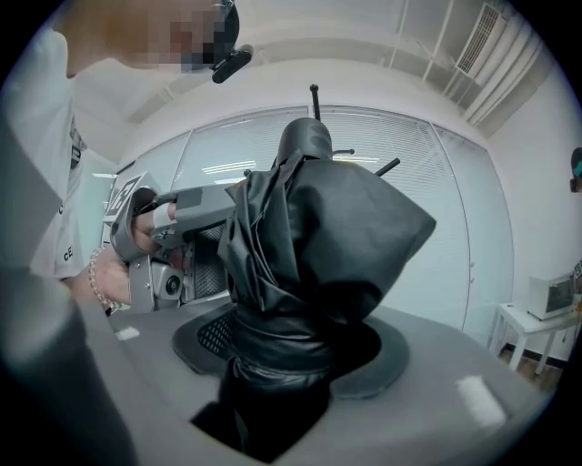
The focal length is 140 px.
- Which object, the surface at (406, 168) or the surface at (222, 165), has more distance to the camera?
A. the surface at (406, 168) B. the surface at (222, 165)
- B. the surface at (222, 165)
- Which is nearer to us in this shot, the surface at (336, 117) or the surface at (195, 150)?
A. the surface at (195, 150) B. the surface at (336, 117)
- B. the surface at (336, 117)
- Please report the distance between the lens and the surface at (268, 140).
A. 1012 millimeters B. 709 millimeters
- A. 1012 millimeters
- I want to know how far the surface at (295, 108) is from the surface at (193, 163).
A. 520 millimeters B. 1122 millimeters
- B. 1122 millimeters
